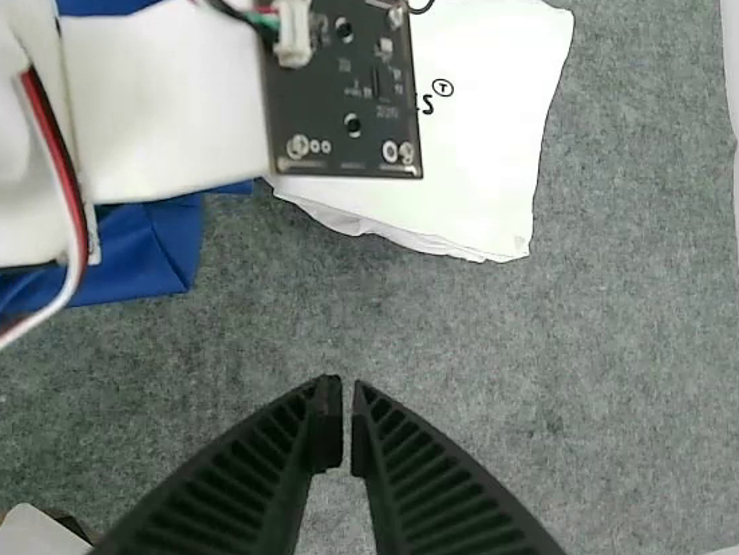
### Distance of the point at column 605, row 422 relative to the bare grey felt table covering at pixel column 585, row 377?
about 3.4 centimeters

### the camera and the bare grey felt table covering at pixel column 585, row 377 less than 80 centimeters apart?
yes

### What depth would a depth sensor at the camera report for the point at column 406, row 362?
about 31.7 centimeters

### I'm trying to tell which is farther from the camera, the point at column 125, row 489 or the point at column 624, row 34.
the point at column 624, row 34

